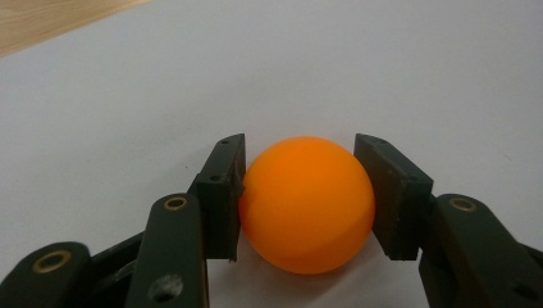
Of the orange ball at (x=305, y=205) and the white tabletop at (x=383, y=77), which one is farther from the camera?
The white tabletop.
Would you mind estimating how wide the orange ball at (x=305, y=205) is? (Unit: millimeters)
36 millimeters.
